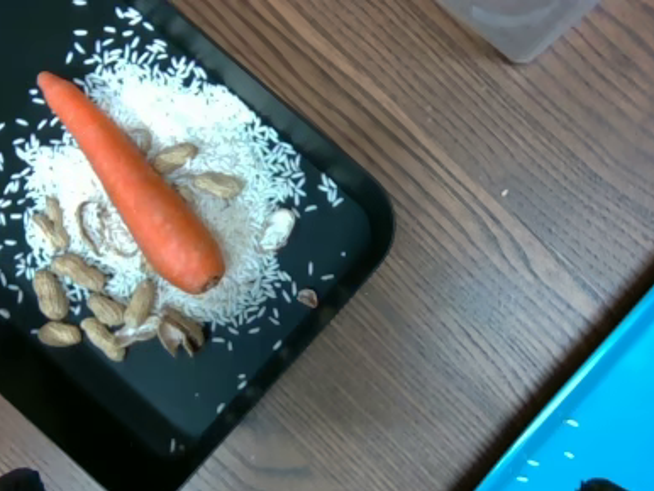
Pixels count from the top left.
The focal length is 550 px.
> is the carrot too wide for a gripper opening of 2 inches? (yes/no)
no
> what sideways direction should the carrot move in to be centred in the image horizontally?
right
